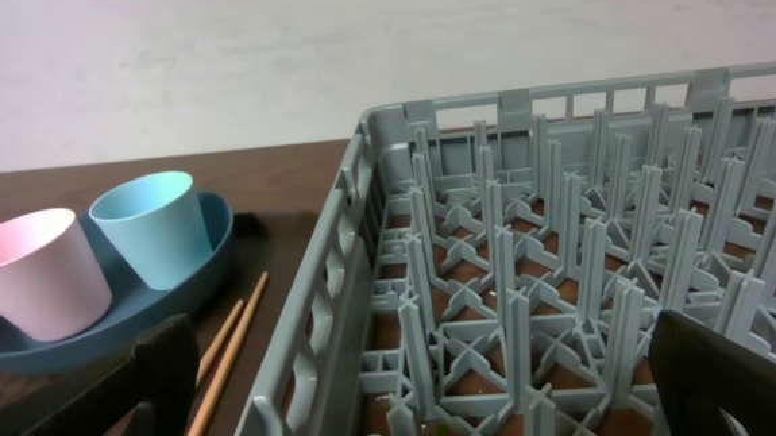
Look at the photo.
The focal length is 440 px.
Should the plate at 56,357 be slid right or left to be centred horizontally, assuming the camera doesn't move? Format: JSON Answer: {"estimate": "right"}
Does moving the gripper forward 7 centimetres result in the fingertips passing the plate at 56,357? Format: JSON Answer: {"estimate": false}
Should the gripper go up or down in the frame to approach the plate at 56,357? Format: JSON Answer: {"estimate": "down"}
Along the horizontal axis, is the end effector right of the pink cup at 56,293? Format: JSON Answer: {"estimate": true}
